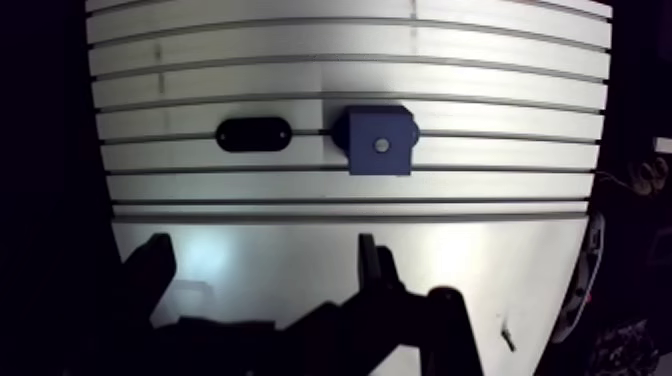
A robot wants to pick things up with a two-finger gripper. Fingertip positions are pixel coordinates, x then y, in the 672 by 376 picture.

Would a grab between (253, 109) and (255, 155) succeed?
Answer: Yes

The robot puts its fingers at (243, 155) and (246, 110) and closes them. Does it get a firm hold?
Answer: Yes

